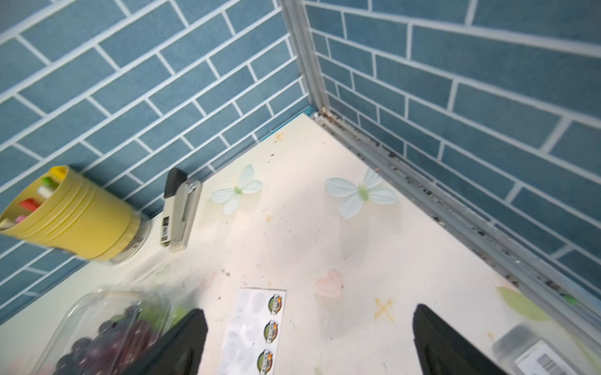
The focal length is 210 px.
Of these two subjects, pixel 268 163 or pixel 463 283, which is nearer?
pixel 463 283

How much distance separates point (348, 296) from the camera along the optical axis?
264 mm

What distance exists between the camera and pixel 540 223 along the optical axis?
0.226 meters

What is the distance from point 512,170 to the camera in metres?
0.225

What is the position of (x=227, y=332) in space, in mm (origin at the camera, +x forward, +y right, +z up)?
(286, -103, -175)

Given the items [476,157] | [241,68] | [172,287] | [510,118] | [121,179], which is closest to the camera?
[510,118]

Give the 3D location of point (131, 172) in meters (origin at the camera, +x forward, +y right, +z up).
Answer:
(0.436, -0.355, 0.043)

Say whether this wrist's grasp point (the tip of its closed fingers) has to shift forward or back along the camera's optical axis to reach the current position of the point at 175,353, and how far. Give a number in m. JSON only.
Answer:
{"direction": "back", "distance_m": 0.021}

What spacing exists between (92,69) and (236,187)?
0.275 meters

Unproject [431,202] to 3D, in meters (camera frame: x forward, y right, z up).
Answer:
(0.308, 0.186, -0.010)

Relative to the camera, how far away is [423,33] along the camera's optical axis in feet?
0.773

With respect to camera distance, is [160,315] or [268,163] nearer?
[160,315]

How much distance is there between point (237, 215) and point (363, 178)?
24.0cm

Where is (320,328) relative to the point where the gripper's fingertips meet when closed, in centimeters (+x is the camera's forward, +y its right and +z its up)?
(15.9, 2.0, -10.0)

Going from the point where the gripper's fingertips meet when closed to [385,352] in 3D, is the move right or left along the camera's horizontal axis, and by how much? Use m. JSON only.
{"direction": "right", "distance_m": 0.086}

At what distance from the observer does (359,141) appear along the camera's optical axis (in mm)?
423

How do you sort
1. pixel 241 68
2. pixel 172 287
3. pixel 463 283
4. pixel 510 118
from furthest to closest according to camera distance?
pixel 241 68
pixel 172 287
pixel 463 283
pixel 510 118

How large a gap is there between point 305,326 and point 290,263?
0.079 metres

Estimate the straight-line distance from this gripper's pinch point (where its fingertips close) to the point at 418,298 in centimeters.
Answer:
20.3

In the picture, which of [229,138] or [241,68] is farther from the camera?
[229,138]

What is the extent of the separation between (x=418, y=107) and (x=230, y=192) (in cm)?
36.4

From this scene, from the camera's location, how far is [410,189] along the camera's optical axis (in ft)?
1.070

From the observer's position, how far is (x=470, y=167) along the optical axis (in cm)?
27.3

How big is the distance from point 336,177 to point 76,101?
438mm

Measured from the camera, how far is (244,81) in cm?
41.6

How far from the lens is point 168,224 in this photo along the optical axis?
1.270 feet

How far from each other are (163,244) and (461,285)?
450 mm
